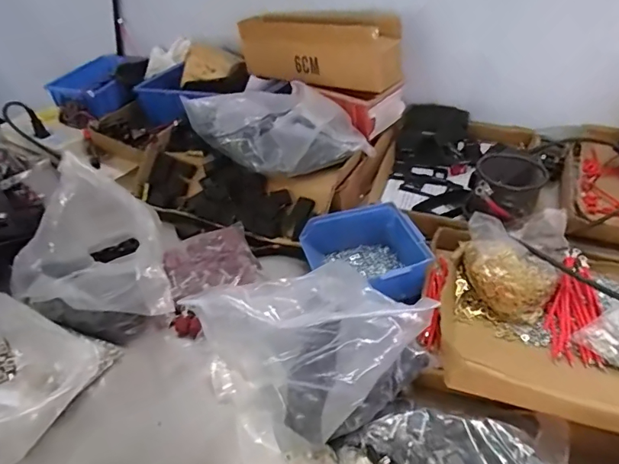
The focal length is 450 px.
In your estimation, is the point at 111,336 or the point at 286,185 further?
the point at 286,185

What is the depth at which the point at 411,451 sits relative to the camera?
40.9 centimetres

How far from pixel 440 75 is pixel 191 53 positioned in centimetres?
53.1

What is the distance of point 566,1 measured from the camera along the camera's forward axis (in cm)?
91.0

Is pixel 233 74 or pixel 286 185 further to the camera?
pixel 233 74

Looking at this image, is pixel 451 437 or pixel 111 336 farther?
pixel 111 336

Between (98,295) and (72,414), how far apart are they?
0.403ft

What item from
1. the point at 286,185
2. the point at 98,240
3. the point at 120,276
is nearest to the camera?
the point at 120,276

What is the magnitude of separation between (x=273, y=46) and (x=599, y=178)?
0.580 metres

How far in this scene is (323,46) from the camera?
750 millimetres

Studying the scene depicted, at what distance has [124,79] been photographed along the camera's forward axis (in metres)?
1.011

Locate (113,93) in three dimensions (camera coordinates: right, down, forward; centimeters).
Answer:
(-43.7, -30.9, 102.3)

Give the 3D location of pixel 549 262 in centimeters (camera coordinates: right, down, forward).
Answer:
(28.1, 3.5, 52.7)

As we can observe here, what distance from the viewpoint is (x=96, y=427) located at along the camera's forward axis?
470mm

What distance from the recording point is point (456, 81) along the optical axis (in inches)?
39.55

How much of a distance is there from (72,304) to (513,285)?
482 millimetres

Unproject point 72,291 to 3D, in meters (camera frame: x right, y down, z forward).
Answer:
(-0.251, 0.063, 0.486)

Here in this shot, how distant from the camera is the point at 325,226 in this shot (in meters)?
0.594

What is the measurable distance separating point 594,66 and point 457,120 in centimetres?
36.5

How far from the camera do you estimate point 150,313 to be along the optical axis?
501 mm

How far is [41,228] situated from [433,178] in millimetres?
568

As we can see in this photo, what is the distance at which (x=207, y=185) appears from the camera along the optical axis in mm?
701

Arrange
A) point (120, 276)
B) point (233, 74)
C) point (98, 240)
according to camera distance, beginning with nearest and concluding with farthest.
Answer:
point (120, 276) → point (98, 240) → point (233, 74)
